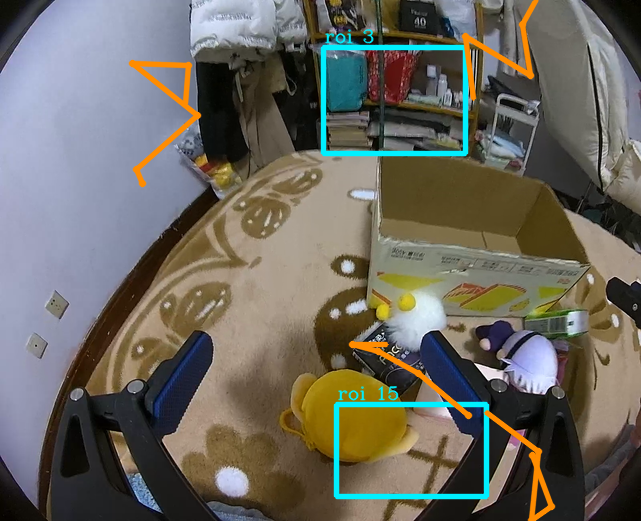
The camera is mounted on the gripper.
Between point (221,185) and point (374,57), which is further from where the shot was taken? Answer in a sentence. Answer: Seen from the camera, of point (374,57) and point (221,185) the further one is point (221,185).
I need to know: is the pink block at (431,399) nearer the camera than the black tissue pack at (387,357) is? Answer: Yes.
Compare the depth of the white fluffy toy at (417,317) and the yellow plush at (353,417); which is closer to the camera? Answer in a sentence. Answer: Of the white fluffy toy at (417,317) and the yellow plush at (353,417), nearest the camera position is the yellow plush.
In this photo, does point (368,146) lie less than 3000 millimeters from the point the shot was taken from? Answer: Yes.
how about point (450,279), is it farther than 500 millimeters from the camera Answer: No.
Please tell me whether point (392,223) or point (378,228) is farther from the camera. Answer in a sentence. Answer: Comparing point (392,223) with point (378,228), the object at greater depth is point (392,223).
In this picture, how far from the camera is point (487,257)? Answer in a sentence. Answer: Point (487,257) has a depth from the camera of 158 millimeters.
